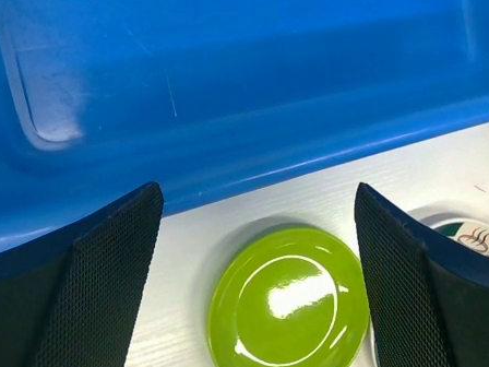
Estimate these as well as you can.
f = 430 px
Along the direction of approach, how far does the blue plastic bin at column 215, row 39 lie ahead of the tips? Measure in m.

Only counting the approach direction, the blue plastic bin at column 215, row 39 is forward of the fingertip plane by 0.208 meters.

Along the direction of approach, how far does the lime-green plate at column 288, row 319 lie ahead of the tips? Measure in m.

Only counting the approach direction, the lime-green plate at column 288, row 319 is forward of the fingertip plane by 0.035 meters.

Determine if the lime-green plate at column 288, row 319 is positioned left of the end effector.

No.

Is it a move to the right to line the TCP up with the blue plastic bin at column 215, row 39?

No.

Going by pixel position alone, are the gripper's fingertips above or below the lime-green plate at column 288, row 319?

The gripper's fingertips appear above the lime-green plate at column 288, row 319 in the photo.

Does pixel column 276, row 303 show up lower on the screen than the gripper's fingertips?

Yes.

